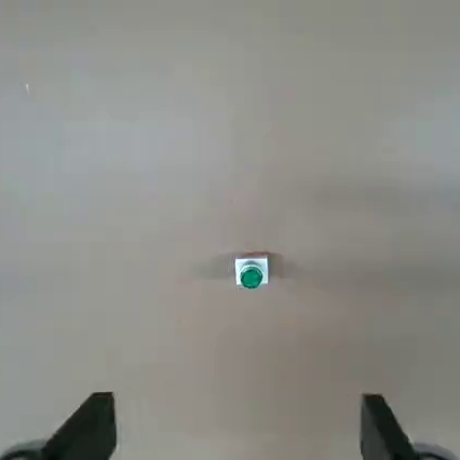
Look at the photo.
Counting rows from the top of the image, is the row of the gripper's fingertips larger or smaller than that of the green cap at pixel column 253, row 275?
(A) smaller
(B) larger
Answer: (B)
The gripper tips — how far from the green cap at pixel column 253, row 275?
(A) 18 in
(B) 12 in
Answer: (B)
